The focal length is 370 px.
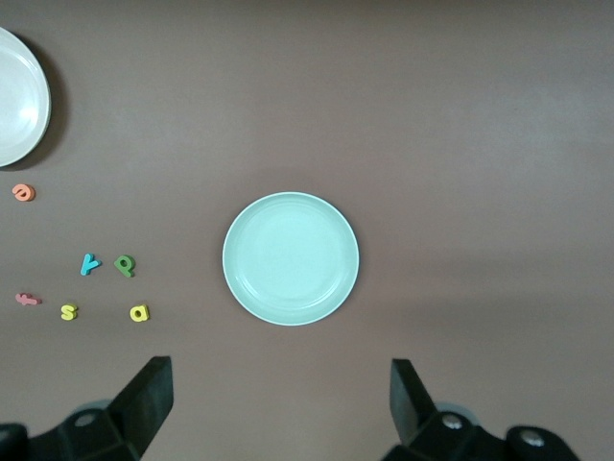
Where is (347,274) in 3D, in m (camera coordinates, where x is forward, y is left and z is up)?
(0.550, -0.057, -0.062)

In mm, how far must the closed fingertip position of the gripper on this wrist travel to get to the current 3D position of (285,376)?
462

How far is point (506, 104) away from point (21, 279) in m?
0.782

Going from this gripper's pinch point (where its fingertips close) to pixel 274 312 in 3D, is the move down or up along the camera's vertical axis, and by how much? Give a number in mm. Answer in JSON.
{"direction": "down", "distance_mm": 63}

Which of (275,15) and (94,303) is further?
(94,303)

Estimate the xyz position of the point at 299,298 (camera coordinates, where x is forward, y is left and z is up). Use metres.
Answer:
(0.570, 0.015, -0.101)

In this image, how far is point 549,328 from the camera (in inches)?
22.47

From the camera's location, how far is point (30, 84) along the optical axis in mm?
527

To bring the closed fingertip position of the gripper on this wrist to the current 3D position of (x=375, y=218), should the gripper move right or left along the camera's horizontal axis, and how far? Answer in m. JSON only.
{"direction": "right", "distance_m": 0.109}

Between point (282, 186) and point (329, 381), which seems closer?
point (282, 186)

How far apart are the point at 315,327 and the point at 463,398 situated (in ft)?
0.869

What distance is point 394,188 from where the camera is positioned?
548mm

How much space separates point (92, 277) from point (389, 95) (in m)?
0.528

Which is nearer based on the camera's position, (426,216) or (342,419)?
(426,216)

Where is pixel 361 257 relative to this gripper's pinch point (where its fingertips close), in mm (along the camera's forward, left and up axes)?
(399, -89, 21)

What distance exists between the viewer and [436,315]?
0.572 meters

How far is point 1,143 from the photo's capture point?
1.772 ft

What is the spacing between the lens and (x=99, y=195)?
0.559 m

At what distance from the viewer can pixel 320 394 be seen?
0.594 metres

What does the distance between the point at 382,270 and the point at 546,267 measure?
0.817ft

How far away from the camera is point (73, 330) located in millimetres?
590

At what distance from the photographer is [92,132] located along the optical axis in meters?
0.547

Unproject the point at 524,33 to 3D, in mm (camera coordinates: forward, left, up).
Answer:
(516, -302, 279)

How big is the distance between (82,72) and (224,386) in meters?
0.522

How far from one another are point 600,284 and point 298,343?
1.541 feet
